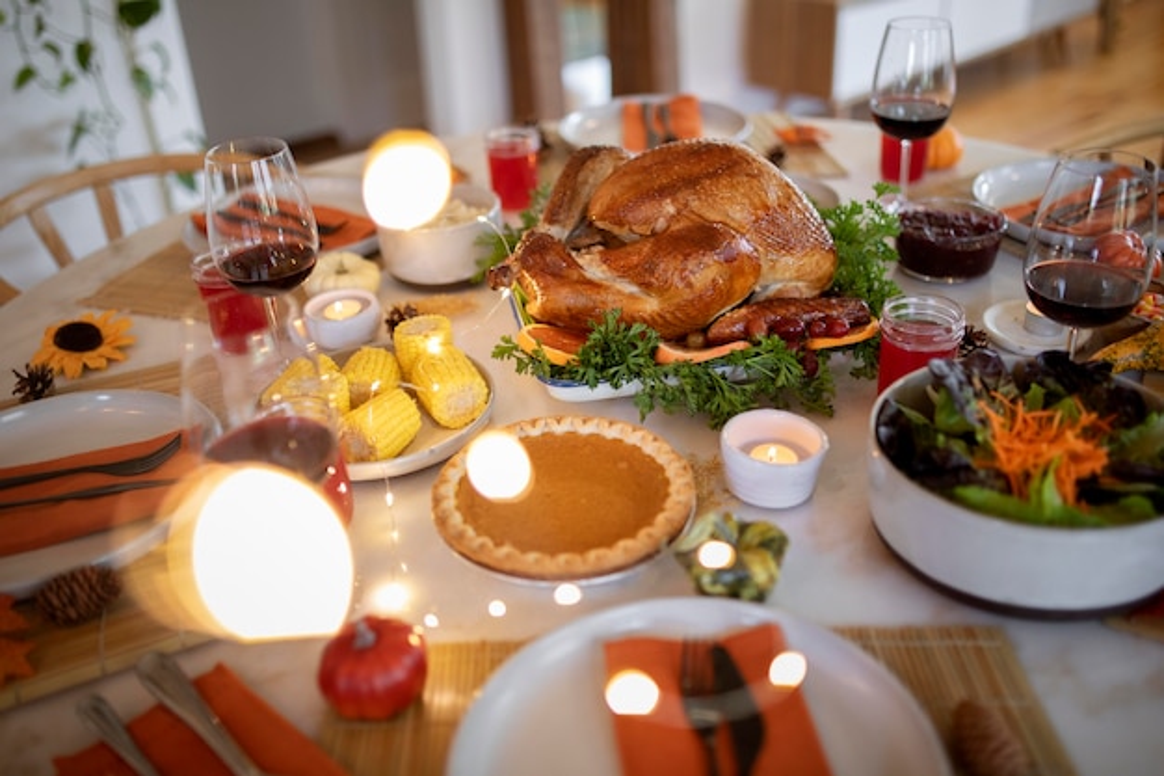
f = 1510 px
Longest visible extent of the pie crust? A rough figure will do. 0.2m
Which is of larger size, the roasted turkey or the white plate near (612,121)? the roasted turkey
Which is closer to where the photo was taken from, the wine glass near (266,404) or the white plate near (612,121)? the wine glass
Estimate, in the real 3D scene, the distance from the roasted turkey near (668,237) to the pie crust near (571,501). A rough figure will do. 0.3m
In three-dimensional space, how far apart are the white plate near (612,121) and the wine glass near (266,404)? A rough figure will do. 1.0m
